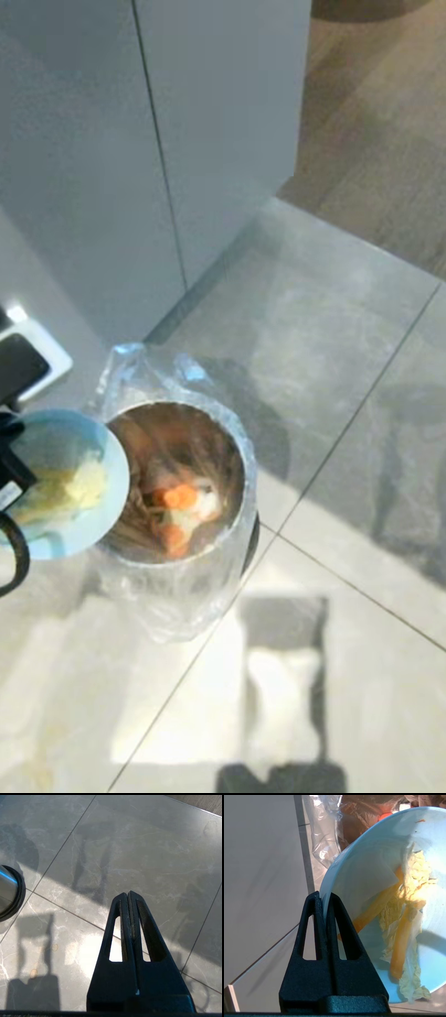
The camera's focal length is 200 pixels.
Q1. Which is at a greater distance from the camera, the scraps at (x=404, y=918) or the spot at (x=293, y=923)?
A1. the spot at (x=293, y=923)

Q2. The spot at (x=288, y=914) farther than the spot at (x=391, y=823) by in cm?
A2. 30.5 centimetres

Q3. Estimate the camera's range to the spot at (x=408, y=887). Answer in cm.
A3. 15.8 centimetres

Q4. From where this photo was taken, how far away is the spot at (x=247, y=825) in cm?
A4. 30.8 centimetres

Q5. Estimate the camera's range to the spot at (x=352, y=912). Answer in cm.
A5. 15.7 centimetres

Q6. Between the spot at (x=408, y=887) and the scraps at (x=404, y=918), what's the distance in cm?
A6. 2.3 centimetres

Q7. how far is it the spot at (x=391, y=823) to the spot at (x=247, y=825)
Answer in cm.
A7. 26.1 centimetres

